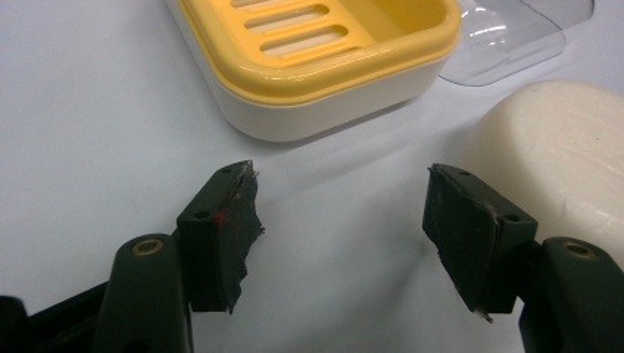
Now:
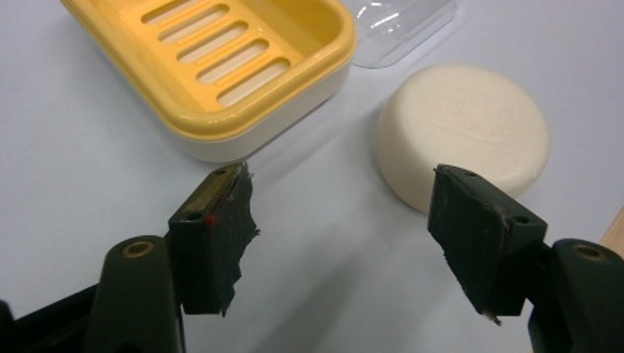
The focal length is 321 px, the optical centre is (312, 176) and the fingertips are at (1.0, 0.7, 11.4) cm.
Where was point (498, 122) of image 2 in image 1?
out of view
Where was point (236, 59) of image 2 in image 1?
[307, 41]
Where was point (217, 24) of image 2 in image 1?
[295, 2]
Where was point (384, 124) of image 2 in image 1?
[482, 134]
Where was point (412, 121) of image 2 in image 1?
[528, 134]
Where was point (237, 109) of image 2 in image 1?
[305, 72]
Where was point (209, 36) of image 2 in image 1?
[284, 11]
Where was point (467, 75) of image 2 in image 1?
[604, 97]
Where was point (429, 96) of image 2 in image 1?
[551, 110]
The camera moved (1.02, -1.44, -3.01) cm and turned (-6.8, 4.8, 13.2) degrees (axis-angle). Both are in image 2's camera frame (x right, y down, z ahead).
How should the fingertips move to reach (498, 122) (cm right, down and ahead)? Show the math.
Match in image 1: out of view, so can't triangulate
Depth by eye ≈ 12.4 cm
Right of the camera = (x - centre x) · depth / focal length = (498 - 312) · 12.4 / 321 = 7.2 cm
Down from the camera = (y - centre y) · depth / focal length = (122 - 176) · 12.4 / 321 = -2.1 cm
Offset = (right, down, depth) - fingertips = (7.2, -2.1, 12.4) - (1.0, 0.7, 11.4) = (6.2, -2.8, 1.0) cm
Between the fingers? no
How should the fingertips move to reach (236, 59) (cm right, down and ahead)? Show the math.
Match in image 1: (307, 41)
Lens distortion: small
Corrected for the turn = (307, 41) rotated by (6.8, -4.8, -13.2) degrees = (242, 1)
Shift in y = 1 - 59 = -58 px
Pixels from centre = 1 - 176 = -175 px
Depth = (focal length · move down - pixels from centre · move ahead) / shift = (321 · (-1.44) - (-175) · (-3.01)) / (-58) = (-462.24 - 526.75) / (-58) = -988.99 / (-58) = 17.1 cm
Right of the camera = (x - centre x) · depth / focal length = (236 - 312) · 17.1 / 321 = -4.0 cm
Down from the camera = (y - centre y) · depth / focal length = (59 - 176) · 17.1 / 321 = -6.2 cm
Offset = (right, down, depth) - fingertips = (-4.0, -6.2, 17.1) - (1.0, 0.7, 11.4) = (-5.0, -6.9, 5.7) cm
Between the fingers? no
